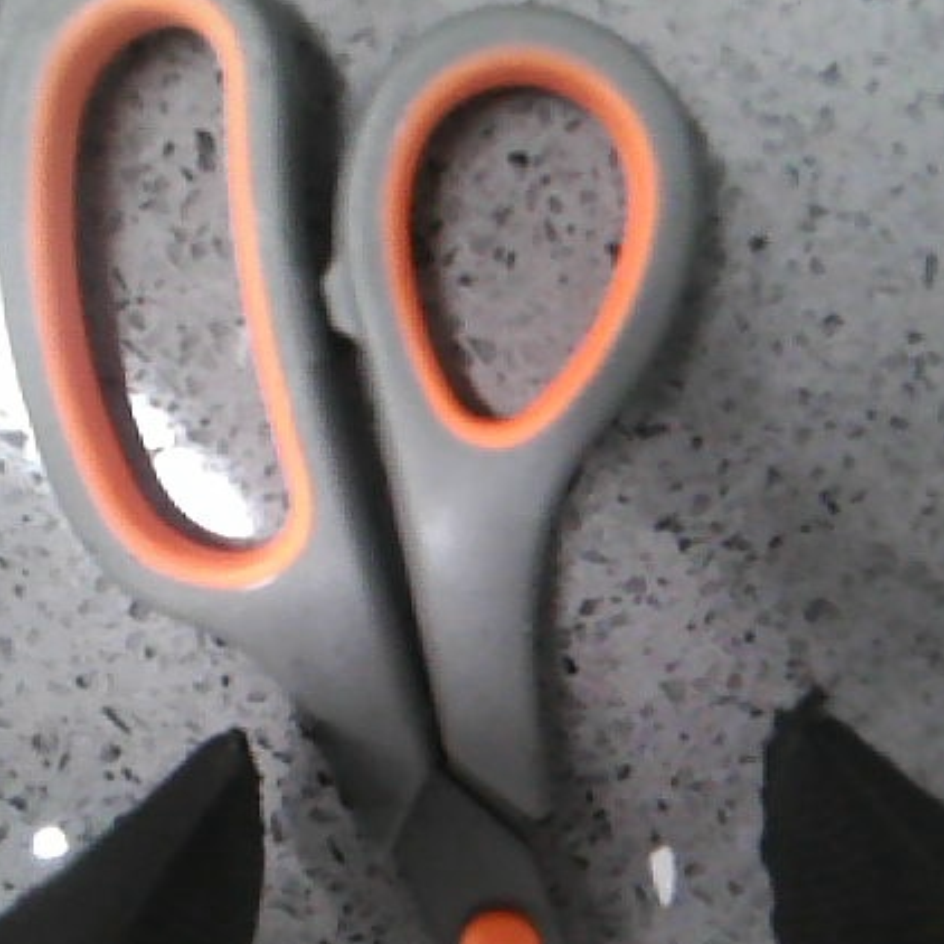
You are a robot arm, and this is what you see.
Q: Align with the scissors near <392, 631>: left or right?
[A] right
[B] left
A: B
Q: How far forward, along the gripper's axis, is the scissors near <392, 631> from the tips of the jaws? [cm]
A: 1.6 cm
